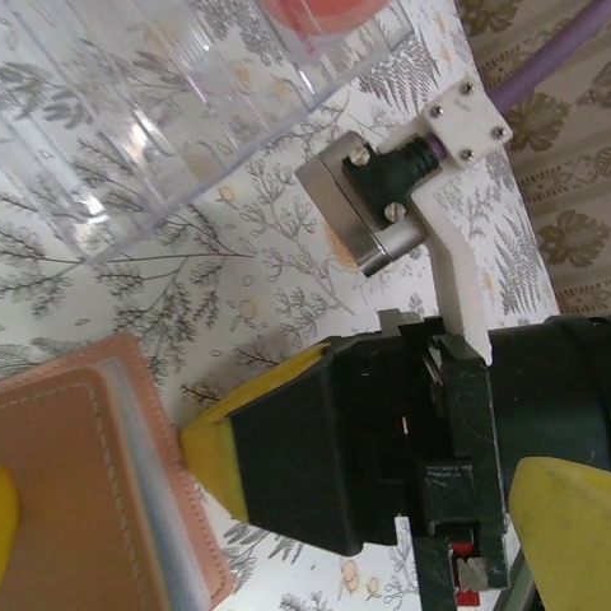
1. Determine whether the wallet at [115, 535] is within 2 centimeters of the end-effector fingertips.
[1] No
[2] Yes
1
